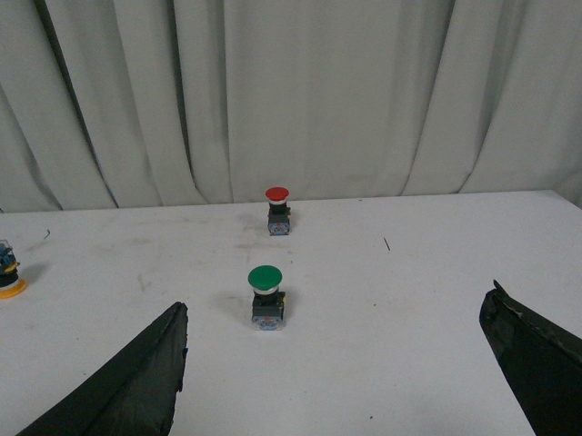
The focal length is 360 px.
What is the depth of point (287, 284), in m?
0.50
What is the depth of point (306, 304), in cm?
46.6
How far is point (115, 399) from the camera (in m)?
0.07
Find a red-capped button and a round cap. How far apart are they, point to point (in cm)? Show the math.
Red-capped button: at (275, 194), depth ≈ 57.9 cm
Round cap: at (265, 277), depth ≈ 40.1 cm
Difference across the image ≈ 10.5 cm
Depth difference = 57.9 - 40.1 = 17.8 cm
Straight-line distance = √(difference across the image² + depth difference²) = √(10.5² + 17.8²) = 20.7 cm
